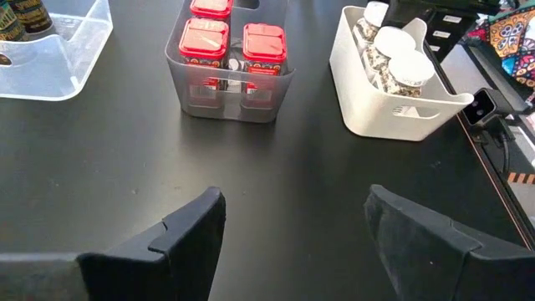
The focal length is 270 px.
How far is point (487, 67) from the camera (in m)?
2.248
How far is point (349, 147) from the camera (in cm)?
35.3
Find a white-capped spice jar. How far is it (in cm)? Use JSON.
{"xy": [402, 79], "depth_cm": 29.1}
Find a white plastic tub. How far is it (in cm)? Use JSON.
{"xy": [45, 75], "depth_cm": 28.8}
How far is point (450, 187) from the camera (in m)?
0.343
